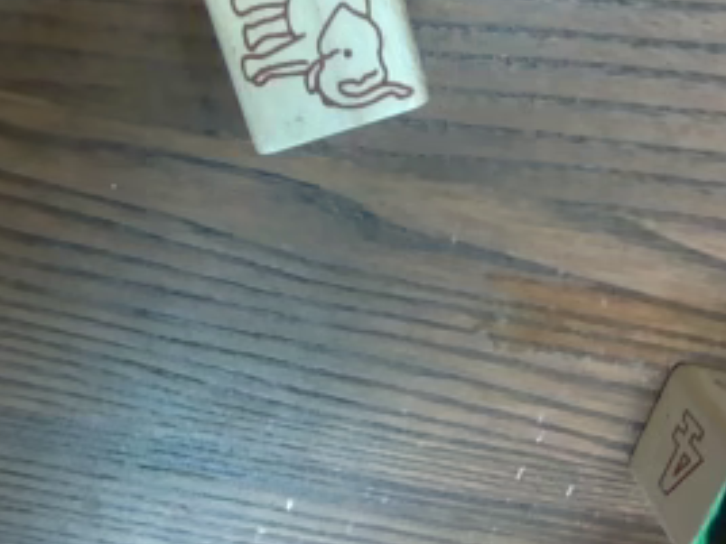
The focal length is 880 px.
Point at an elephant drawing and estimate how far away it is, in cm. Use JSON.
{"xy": [315, 39], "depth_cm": 13.9}
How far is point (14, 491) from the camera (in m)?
0.207
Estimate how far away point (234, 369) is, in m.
0.194
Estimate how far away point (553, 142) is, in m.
0.175
